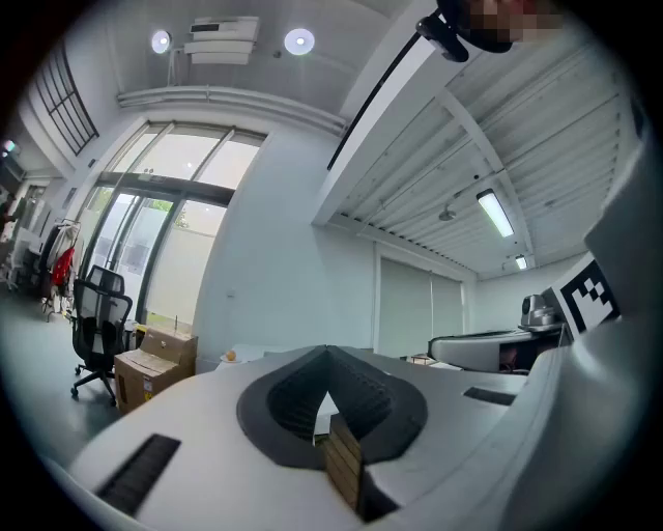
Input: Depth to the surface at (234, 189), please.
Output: around 2.13 meters
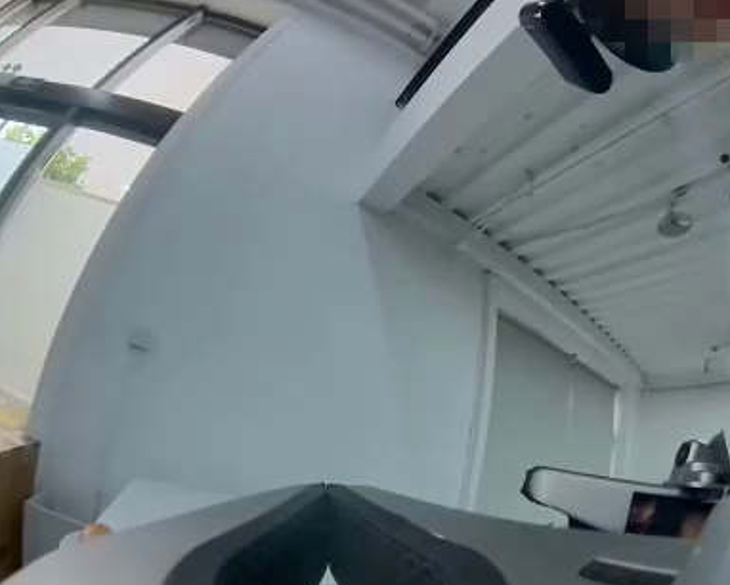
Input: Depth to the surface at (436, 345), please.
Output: around 1.73 meters
